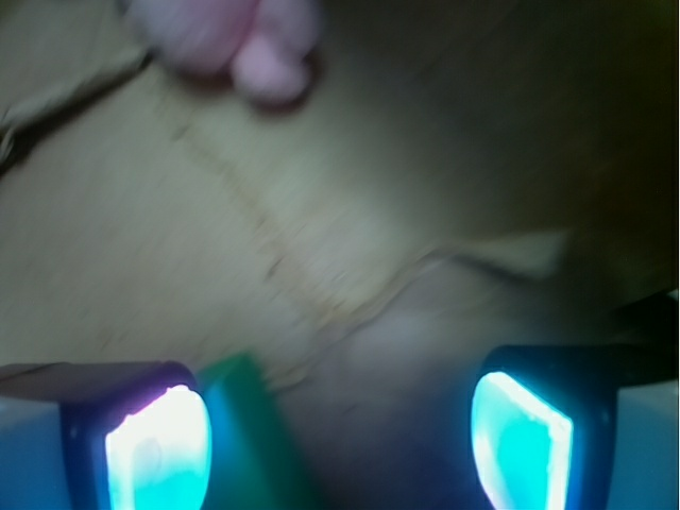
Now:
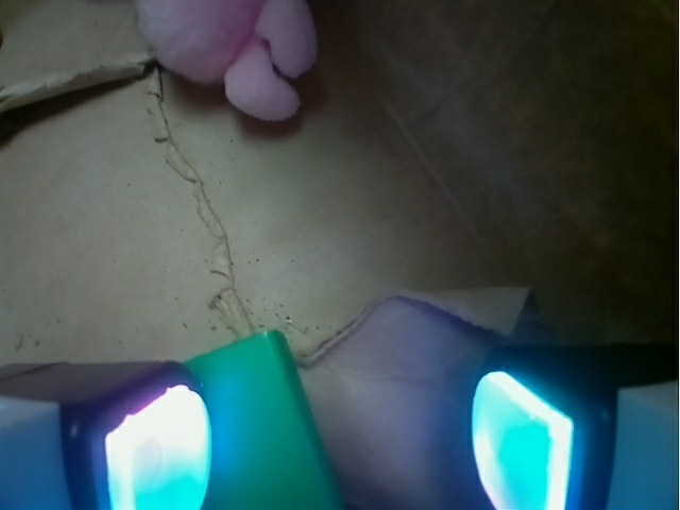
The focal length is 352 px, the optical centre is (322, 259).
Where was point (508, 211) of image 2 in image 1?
[511, 150]
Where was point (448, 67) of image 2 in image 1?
[444, 22]
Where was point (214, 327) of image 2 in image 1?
[278, 292]
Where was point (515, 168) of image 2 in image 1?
[515, 111]
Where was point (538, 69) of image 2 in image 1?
[529, 22]
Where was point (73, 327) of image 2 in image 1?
[150, 319]
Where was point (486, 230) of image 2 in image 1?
[493, 169]
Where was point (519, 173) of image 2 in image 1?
[518, 115]
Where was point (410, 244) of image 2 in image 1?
[430, 192]
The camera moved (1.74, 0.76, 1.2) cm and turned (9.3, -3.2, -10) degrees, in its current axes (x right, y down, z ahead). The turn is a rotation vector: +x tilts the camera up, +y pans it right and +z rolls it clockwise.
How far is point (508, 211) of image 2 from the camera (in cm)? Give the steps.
Same point in image 1: (511, 150)
Lens distortion: small
Corrected for the turn = (511, 150) rotated by (-9.3, 3.2, 10) degrees = (542, 243)
Parallax in x = 542 - 508 = 34 px
Pixels from centre = 542 - 322 = 220 px
Depth = (focal length × move right - pixels from centre × move ahead) / parallax = (352 × 1.74 - 220 × 1.2) / 34 = (612.48 - 264) / 34 = 348.48 / 34 = 10.2 cm
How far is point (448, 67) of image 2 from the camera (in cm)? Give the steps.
Same point in image 1: (444, 22)
Lens distortion: too large to triangulate
Depth ≈ 9.6 cm
